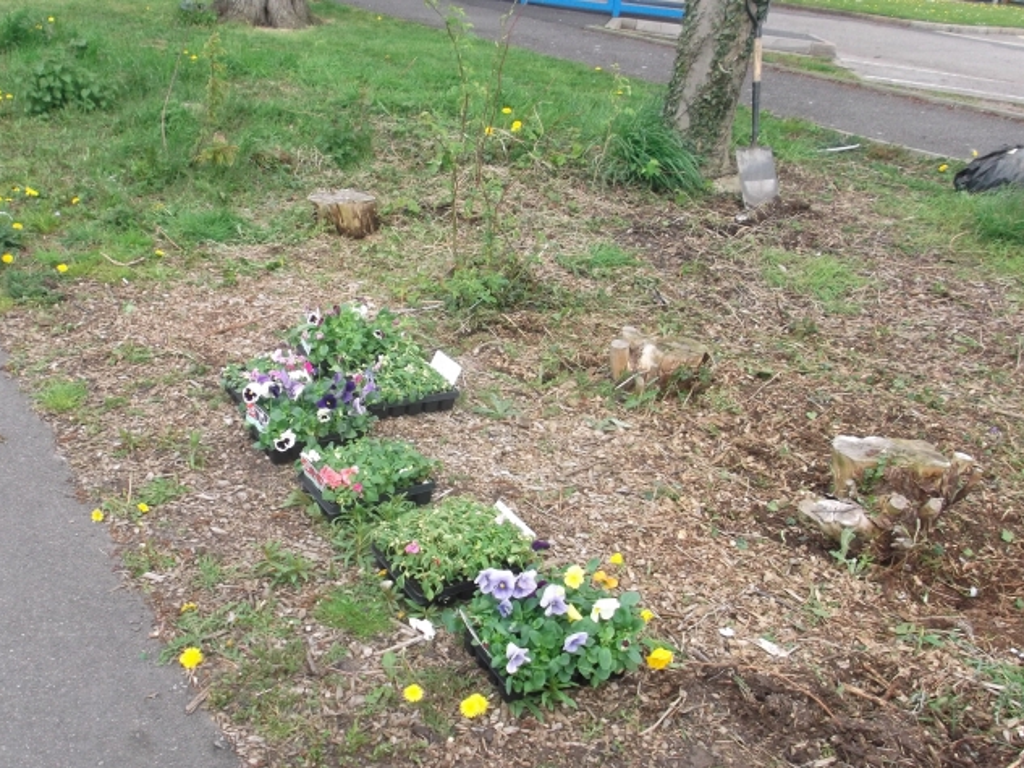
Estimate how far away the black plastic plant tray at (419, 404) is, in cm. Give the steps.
Endpoints: (370, 412), (459, 394)
Physical span ≈ 38.2 cm
Span in pixels = √((459 - 370)² + (412 - 394)²) = 91 px
Focal length ≈ 1060 px
Depth = focal length × physical span / span in pixels = 1060 × 38.2 / 91 = 445.0 cm
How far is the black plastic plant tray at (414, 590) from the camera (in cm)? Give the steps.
Endpoints: (372, 552), (475, 590)
Physical span ≈ 34.5 cm
Span in pixels = √((475 - 372)² + (590 - 552)²) = 110 px
Depth = focal length × physical span / span in pixels = 1060 × 34.5 / 110 = 332.5 cm
